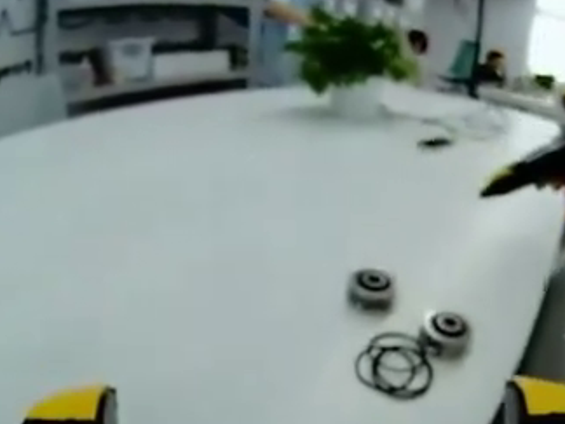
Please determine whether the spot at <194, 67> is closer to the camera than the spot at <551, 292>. no
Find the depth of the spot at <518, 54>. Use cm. 399.1 cm
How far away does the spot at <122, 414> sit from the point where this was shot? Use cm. 19.5 cm
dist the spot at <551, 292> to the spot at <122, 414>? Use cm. 44.2 cm
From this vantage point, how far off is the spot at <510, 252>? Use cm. 38.0 cm
